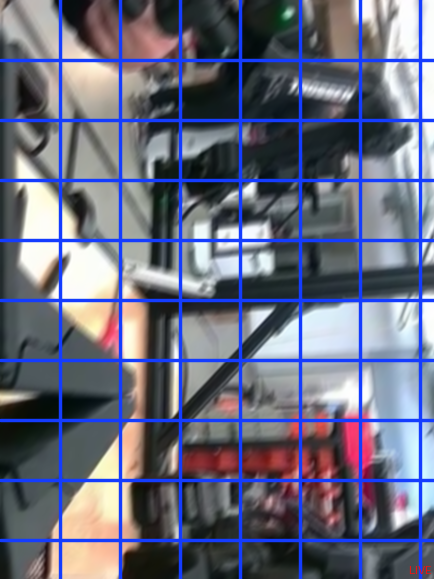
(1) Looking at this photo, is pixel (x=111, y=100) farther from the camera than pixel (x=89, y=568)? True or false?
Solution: True.
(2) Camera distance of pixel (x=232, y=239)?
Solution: ~4.02 m.
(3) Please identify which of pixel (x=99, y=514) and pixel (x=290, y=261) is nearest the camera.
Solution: Pixel (x=99, y=514).
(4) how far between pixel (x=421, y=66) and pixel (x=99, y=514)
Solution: ~5.30 m.
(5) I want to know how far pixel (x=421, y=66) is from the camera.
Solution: ~4.83 m.
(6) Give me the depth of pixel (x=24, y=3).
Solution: ~2.23 m.
